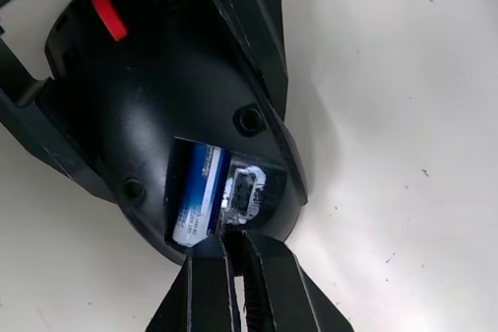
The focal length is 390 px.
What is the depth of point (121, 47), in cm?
11.7
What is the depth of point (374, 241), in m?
0.141
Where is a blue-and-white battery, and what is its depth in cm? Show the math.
Location: (210, 160)
Edges: (184, 192), (220, 201)
Span in the image = √((220 − 184)² + (201 − 192)²) = 37 px
Real span ≈ 1.2 cm
Distance from the camera = focal length × real span / span in the image = 390 × 1.2 / 37 = 12.6 cm
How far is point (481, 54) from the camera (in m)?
0.128
